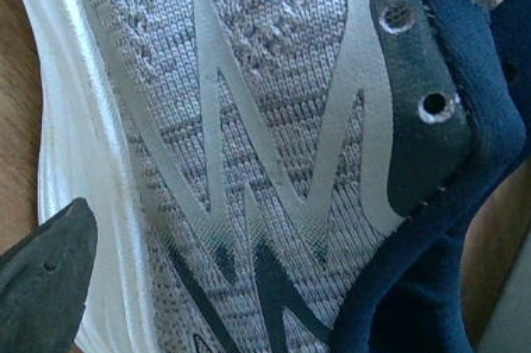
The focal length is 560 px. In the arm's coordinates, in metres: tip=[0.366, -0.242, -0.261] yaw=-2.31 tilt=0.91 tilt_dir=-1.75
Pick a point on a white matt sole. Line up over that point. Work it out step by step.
White matt sole: pixel (59, 69)
Going straight down, the gripper lands at: (314, 219)
Gap right in the picture: about -0.014 m
Gap up in the picture: about 0.025 m
Picture right, in the arm's axes = (cos(yaw), sin(yaw)) = (cos(-2.31), sin(-2.31)) = (-0.674, -0.739)
Picture up, in the arm's axes = (-sin(yaw), cos(yaw)) = (0.739, -0.674)
Move = gap right * picture right + gap up * picture up = -0.014 * (-0.674, -0.739) + 0.025 * (0.739, -0.674) = (0.028, -0.007) m
Goal = tip + move = (0.366, -0.242) + (0.028, -0.007) = (0.394, -0.249) m
Length of the move = sqrt(0.028^2 + (-0.007)^2) = 0.029 m
Lined up to begin with (within 0.02 m)? 0.029 >= 0.02, so no
